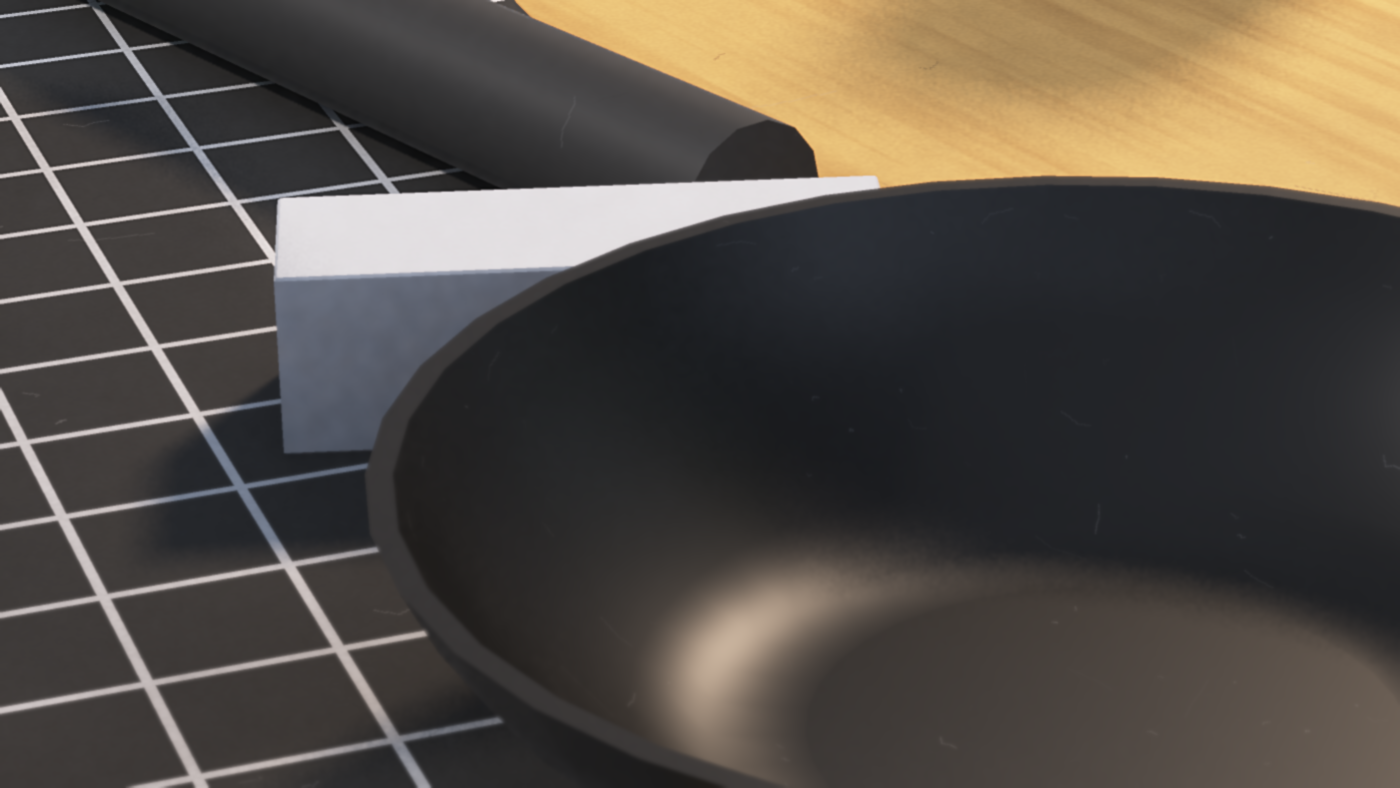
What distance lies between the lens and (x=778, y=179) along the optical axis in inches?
22.25

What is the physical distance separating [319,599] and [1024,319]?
9.4 cm

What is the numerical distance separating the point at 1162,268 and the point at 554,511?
0.293 ft

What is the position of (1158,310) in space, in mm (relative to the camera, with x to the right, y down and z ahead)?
(57, -10, 527)

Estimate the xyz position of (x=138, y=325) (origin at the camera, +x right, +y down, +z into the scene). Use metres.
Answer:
(-0.078, -0.009, 0.586)

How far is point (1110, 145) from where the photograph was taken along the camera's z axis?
64.6cm

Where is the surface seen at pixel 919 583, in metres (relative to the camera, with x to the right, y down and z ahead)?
(0.026, 0.023, 0.505)

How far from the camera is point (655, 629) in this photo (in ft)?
1.591

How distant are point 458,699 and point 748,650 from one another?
0.034m

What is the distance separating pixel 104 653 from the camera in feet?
1.640

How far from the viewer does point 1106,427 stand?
0.522 m

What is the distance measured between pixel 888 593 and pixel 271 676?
0.073m

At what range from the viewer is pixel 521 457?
1.602 ft

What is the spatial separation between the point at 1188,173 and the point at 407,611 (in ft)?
0.581

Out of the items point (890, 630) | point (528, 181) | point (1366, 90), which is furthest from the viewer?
point (1366, 90)

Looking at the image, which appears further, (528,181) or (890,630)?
(528,181)

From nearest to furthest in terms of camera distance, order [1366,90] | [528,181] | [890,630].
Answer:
[890,630] → [528,181] → [1366,90]

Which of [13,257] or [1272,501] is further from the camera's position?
[13,257]

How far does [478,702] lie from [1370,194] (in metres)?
0.198

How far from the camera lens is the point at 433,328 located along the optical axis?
0.542 meters

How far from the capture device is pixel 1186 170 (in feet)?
2.088

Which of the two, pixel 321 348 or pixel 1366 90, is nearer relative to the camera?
pixel 321 348

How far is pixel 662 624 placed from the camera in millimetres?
486
